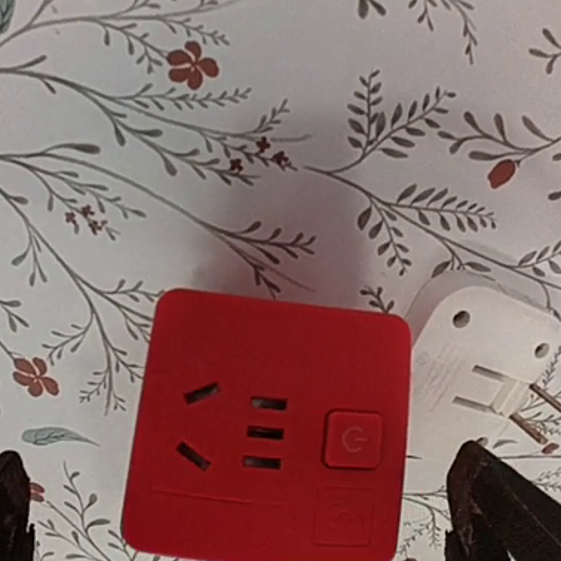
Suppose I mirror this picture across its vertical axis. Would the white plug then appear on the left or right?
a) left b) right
a)
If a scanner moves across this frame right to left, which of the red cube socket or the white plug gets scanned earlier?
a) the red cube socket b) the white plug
b)
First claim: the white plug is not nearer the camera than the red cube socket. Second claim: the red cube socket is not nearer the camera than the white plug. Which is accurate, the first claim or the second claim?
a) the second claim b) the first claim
b)
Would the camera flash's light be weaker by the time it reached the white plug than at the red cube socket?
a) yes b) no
a)
